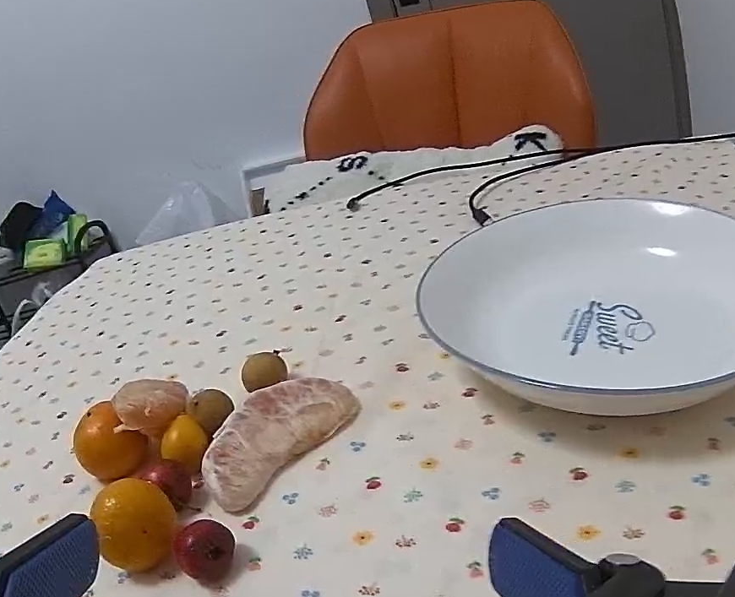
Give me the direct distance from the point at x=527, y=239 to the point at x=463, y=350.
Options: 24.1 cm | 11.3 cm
11.3 cm
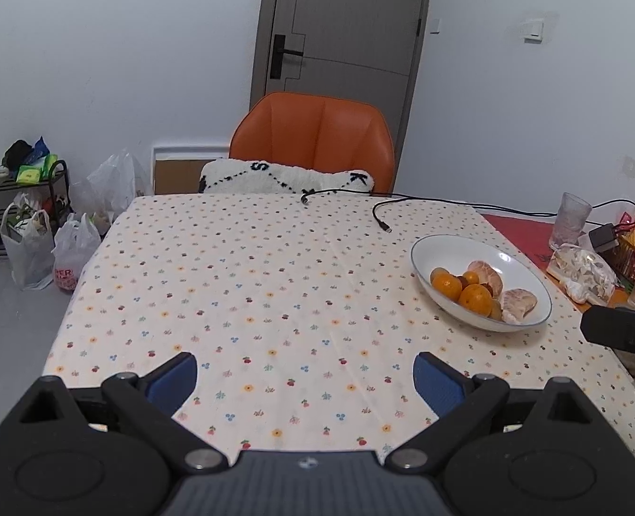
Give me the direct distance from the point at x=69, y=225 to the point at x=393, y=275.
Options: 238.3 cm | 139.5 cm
139.5 cm
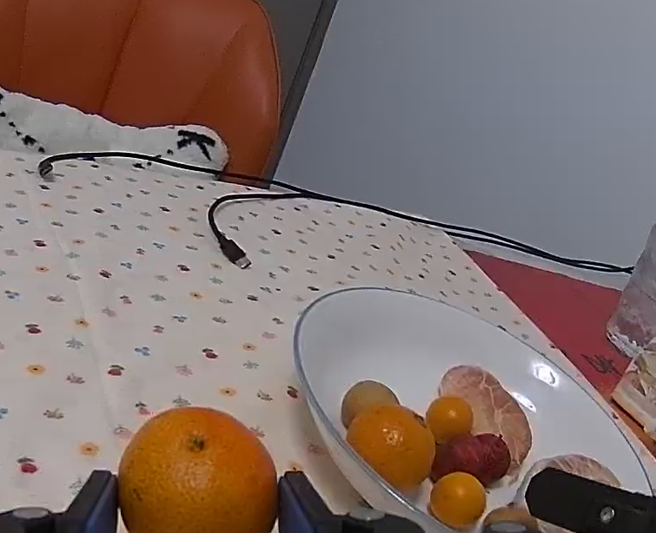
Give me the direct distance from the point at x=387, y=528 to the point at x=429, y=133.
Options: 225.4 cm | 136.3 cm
136.3 cm
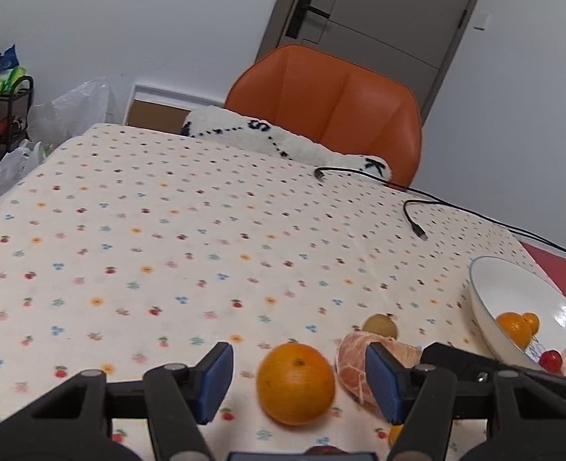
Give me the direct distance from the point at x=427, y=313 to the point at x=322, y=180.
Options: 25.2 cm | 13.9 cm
25.2 cm
